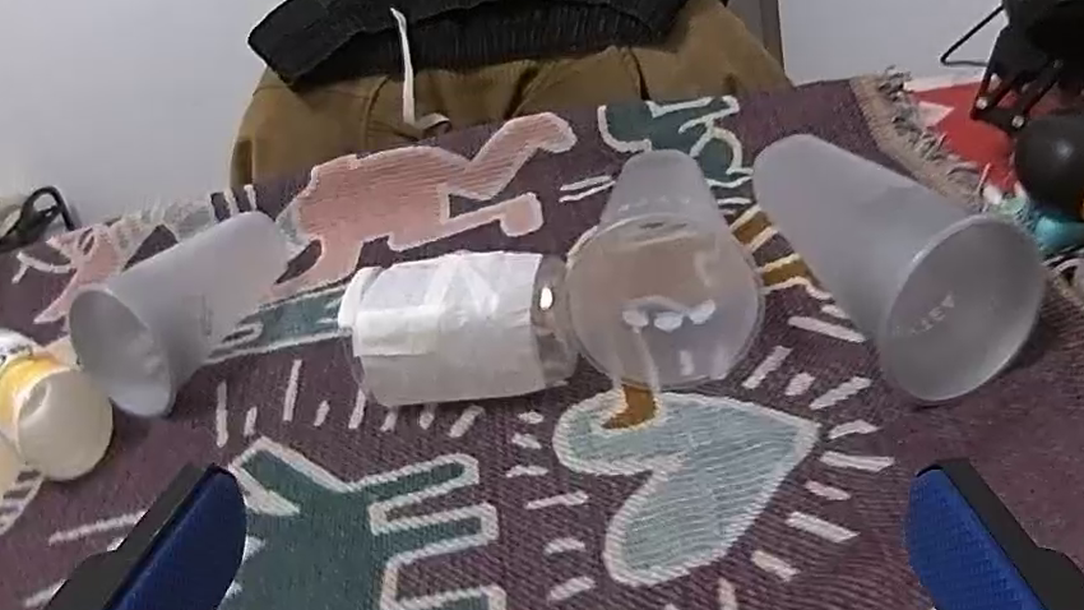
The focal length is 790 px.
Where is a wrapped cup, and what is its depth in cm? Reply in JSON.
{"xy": [454, 328], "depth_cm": 34.3}
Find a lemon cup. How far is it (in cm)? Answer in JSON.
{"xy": [40, 405], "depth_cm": 34.0}
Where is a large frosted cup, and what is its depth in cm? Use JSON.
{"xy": [900, 283], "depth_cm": 28.4}
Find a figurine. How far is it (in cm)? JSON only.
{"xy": [1073, 169], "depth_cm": 34.1}
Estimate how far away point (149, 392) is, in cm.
39.8
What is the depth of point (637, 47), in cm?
70.5
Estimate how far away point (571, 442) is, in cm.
34.1
